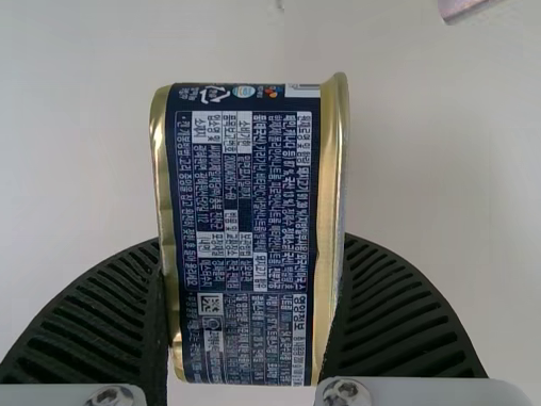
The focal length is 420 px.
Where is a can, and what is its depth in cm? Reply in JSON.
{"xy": [249, 156], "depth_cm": 9.9}
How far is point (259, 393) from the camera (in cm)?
25.2
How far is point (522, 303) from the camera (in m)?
0.24
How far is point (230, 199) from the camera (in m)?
0.10
